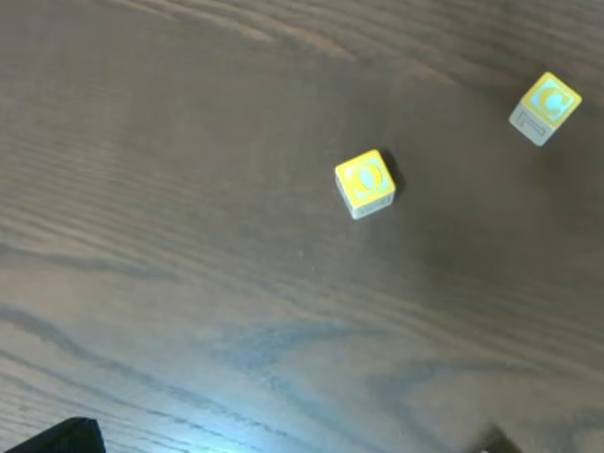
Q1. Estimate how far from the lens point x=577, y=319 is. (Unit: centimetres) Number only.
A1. 33.6

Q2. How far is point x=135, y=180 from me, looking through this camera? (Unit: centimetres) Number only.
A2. 38.6

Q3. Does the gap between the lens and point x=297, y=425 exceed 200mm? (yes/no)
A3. yes

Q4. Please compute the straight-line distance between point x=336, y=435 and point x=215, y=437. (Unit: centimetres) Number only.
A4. 7.6

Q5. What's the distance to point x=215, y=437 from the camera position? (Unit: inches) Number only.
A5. 13.4

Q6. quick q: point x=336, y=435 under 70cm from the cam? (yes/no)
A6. yes

